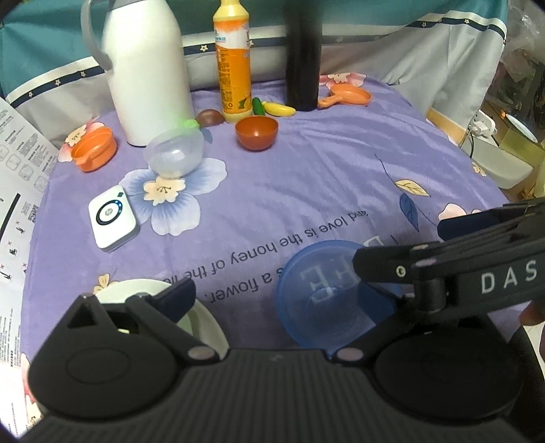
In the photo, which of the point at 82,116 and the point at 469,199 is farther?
the point at 82,116

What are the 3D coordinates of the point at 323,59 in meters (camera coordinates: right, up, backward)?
(0.108, 0.352, -0.475)

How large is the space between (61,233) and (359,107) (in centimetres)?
58.5

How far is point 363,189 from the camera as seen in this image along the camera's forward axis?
1.072 ft

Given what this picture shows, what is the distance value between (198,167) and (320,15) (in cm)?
33.3

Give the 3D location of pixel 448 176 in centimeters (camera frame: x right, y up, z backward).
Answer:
(29.5, 7.1, -35.0)

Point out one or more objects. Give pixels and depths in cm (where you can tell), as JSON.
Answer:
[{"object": "orange toy pan", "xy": [347, 95], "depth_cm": 50.9}, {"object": "orange cup", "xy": [94, 148]}, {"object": "purple flowered cloth", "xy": [307, 177], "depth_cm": 34.2}, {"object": "clear small bowl", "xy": [175, 153]}, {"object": "brown-orange bowl", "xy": [256, 132]}, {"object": "orange bottle", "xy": [233, 61], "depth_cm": 33.7}]

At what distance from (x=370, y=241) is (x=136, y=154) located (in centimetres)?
39.3

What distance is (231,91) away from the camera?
1.238 ft

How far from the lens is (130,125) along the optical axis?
0.37 metres

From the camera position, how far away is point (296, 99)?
450 mm

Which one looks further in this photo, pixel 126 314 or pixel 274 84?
pixel 274 84

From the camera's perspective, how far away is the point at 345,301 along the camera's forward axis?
0.762 ft

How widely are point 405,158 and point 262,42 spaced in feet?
1.17

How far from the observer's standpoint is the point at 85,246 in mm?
268

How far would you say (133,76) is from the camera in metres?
0.30

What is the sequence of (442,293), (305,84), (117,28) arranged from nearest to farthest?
(442,293) → (117,28) → (305,84)

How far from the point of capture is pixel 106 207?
288 mm
